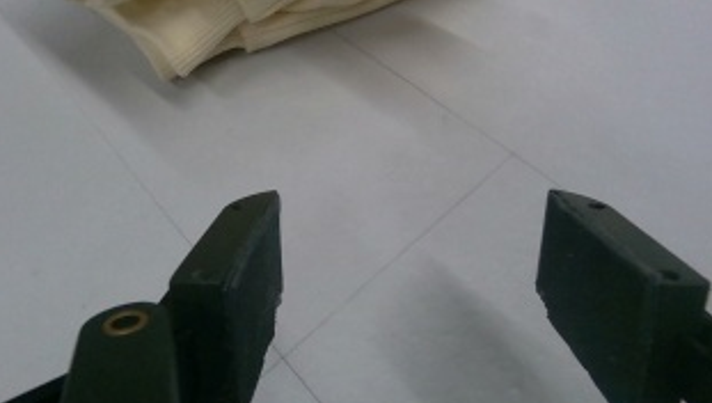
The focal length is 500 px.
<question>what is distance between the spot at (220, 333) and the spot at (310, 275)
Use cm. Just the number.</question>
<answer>7.5</answer>
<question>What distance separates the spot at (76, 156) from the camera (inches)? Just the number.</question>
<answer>7.0</answer>
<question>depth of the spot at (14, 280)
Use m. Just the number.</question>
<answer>0.155</answer>
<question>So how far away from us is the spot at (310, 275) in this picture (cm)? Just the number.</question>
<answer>14.5</answer>
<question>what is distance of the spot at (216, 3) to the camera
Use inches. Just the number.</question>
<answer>7.3</answer>
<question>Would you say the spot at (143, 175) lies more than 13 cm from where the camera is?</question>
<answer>Yes.</answer>
